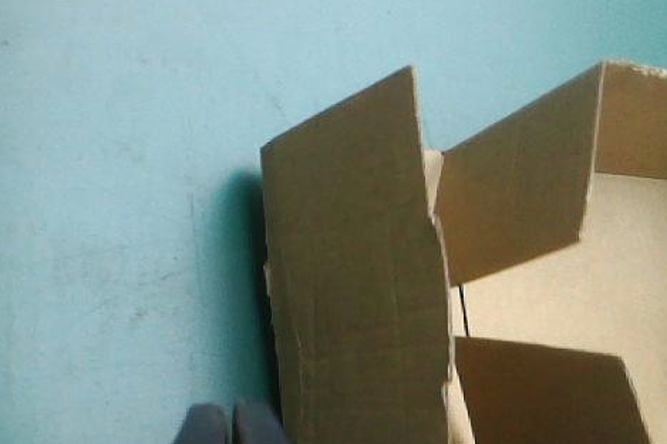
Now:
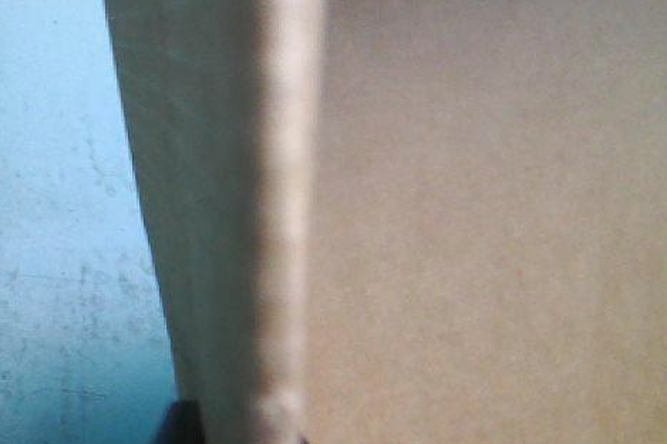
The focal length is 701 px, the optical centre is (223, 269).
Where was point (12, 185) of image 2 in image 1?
hidden
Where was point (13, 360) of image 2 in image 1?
hidden
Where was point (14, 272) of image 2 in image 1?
hidden
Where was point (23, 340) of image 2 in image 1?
hidden
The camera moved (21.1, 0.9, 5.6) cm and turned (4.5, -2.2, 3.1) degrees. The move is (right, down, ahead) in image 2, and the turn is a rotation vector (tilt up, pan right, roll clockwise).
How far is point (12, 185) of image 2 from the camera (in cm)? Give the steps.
Same point in image 1: hidden, so can't triangulate
Estimated depth: about 34.9 cm
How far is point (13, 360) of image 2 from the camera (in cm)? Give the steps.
Same point in image 1: hidden, so can't triangulate
Estimated depth: about 32.1 cm
